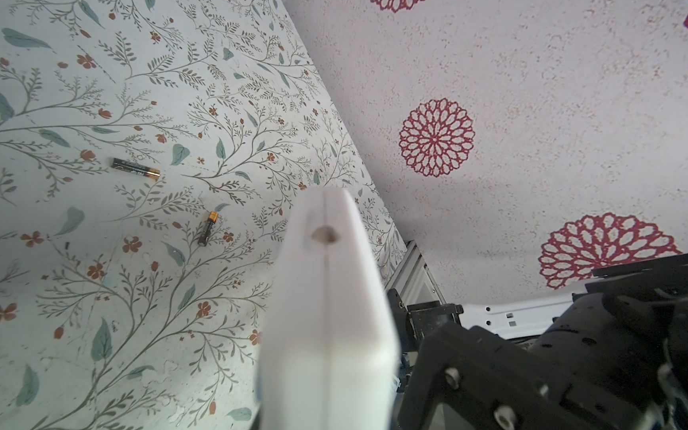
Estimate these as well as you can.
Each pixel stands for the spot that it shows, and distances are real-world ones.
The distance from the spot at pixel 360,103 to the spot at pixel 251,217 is 0.477 meters.
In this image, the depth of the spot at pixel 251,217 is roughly 0.375 meters.
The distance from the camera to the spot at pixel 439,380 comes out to 0.119 meters.
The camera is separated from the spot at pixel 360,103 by 0.717 meters.
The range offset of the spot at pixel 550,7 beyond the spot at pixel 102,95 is 0.227 meters.
